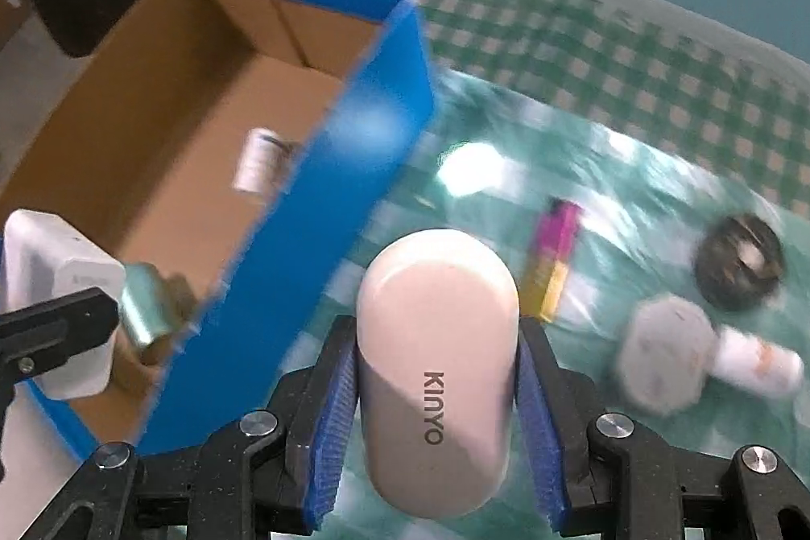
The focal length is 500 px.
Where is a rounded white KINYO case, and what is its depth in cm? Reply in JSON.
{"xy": [432, 371], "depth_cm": 10.2}
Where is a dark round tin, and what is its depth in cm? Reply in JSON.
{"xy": [737, 260], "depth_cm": 25.6}
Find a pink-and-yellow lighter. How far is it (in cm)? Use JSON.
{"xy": [552, 266], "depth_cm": 28.9}
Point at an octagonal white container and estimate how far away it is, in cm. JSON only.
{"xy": [665, 362], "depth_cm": 24.5}
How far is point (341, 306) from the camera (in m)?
0.306
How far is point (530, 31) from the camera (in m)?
0.790
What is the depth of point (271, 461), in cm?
7.1
